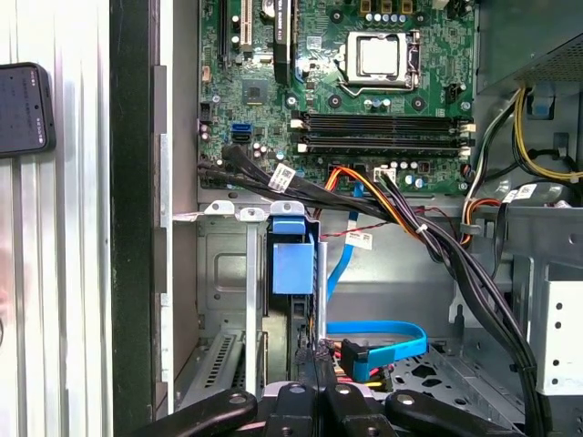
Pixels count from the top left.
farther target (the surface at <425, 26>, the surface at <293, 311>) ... surface at <425, 26>
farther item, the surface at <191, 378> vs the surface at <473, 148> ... surface at <473, 148>
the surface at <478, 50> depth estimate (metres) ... 0.324
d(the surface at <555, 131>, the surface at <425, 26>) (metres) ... 0.157
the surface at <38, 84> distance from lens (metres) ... 0.317
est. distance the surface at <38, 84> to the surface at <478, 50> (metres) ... 0.396
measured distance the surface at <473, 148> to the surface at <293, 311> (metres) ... 0.246
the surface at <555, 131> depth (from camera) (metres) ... 0.336
